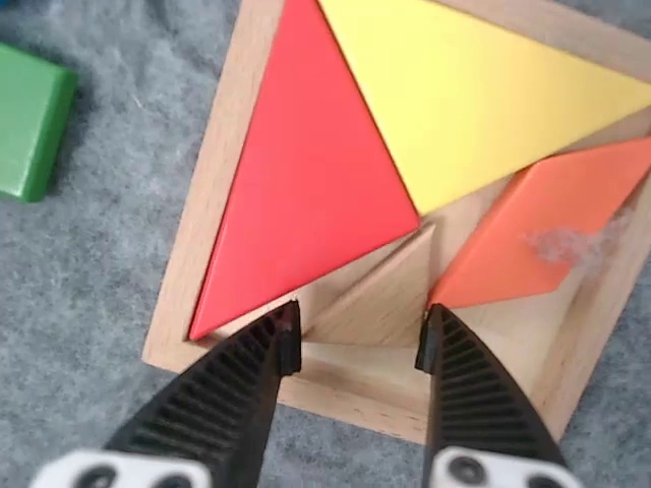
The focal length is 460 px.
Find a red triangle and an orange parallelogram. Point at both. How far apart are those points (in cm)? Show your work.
Red triangle: at (305, 194), depth ~ 11.9 cm
Orange parallelogram: at (539, 219), depth ~ 12.4 cm
Gap across the image ~ 6.3 cm
Depth gap = 12.4 - 11.9 = 0.5 cm
Distance = sqrt(gap across the image**2 + depth gap**2) = sqrt(6.3**2 + 0.5**2) = 6.3 cm
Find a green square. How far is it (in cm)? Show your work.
Pixel: (32, 132)
Opposite edges: (39, 57), (39, 199)
Span in pixels = 199 - 57 = 142 px
Real span ~ 3.6 cm
Distance from the camera = focal length * real span / span in pixels = 460 * 3.6 / 142 = 11.7 cm
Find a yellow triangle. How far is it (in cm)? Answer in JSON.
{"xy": [468, 92], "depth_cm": 11.5}
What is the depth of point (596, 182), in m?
0.121
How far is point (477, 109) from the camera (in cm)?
11.5
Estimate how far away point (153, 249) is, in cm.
13.1
